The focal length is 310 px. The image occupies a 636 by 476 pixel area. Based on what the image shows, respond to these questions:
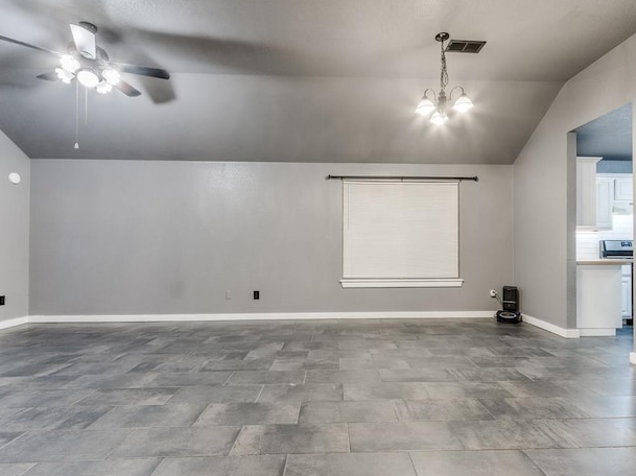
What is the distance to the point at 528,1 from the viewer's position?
2.54 meters

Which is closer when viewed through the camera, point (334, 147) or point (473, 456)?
point (473, 456)

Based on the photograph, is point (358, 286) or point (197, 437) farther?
point (358, 286)

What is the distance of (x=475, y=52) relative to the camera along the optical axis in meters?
3.18

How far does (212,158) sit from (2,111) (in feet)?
8.48

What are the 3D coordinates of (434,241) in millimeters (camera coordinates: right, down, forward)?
(1812, 57, 4890)

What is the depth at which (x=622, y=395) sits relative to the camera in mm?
2354

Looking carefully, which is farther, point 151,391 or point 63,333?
point 63,333

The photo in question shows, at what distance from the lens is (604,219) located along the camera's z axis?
490cm

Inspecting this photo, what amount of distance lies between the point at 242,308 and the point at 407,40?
3946 millimetres

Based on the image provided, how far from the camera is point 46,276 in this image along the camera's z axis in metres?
4.57

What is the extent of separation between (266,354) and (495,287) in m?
3.67

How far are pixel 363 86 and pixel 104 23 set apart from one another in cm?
264

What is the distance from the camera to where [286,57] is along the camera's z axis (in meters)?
3.29

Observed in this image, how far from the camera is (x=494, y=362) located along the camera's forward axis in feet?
9.83

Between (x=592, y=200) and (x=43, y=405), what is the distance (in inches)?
242

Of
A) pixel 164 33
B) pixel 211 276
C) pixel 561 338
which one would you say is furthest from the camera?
pixel 211 276

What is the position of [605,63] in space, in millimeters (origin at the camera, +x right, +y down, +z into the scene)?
(2954, -1800, 3271)

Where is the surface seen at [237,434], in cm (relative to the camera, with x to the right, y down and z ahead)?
(-48, 117, 185)

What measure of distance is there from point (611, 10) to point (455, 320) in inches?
146

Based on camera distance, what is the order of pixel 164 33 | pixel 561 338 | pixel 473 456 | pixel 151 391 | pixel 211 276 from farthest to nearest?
pixel 211 276, pixel 561 338, pixel 164 33, pixel 151 391, pixel 473 456

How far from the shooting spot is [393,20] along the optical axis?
272cm

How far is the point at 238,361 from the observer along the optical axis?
3.03 metres
